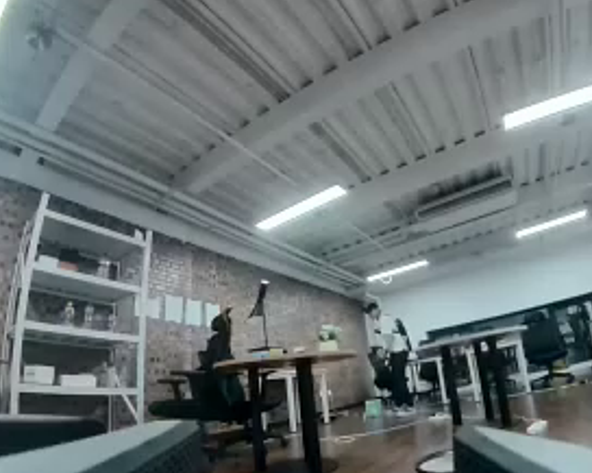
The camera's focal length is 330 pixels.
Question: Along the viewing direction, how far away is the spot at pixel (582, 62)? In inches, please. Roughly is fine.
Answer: 93 inches

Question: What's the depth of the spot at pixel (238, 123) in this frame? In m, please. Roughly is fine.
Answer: 3.17 meters

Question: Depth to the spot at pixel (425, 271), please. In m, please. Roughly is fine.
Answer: 5.65 meters

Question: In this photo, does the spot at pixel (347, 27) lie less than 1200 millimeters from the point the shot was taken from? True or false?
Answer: False

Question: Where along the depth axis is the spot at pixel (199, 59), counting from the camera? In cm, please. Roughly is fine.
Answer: 248 centimeters

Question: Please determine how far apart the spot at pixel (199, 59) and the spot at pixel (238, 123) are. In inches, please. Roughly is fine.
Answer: 31 inches

